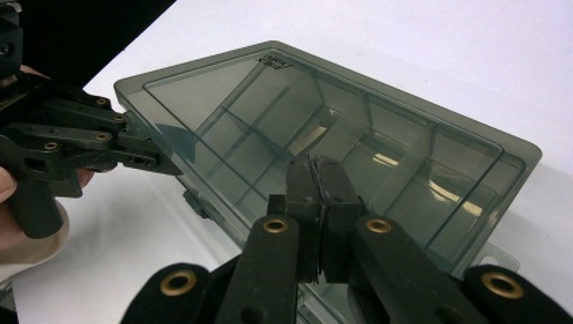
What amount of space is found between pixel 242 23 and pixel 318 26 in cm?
10.3

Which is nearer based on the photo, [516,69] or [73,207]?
[516,69]

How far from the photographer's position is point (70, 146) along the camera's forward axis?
15.8 cm

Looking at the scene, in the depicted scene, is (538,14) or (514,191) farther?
(538,14)

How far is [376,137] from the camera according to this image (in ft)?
0.729

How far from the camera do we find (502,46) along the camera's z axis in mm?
221

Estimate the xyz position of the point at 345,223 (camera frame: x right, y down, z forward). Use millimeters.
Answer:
(16, 16, 77)

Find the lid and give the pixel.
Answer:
(325, 127)

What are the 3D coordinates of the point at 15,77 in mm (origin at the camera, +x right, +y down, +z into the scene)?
(-166, -51, 179)

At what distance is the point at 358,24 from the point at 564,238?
0.230 metres

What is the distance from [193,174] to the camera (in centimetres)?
15.2

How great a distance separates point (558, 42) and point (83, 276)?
1.386ft

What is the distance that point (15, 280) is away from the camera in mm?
288

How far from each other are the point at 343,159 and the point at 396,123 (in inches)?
1.82

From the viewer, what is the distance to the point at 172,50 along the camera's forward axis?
1.247 feet

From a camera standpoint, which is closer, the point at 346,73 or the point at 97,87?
the point at 346,73

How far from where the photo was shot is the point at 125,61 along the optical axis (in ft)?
1.348

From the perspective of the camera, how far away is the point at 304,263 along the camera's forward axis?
0.080 metres
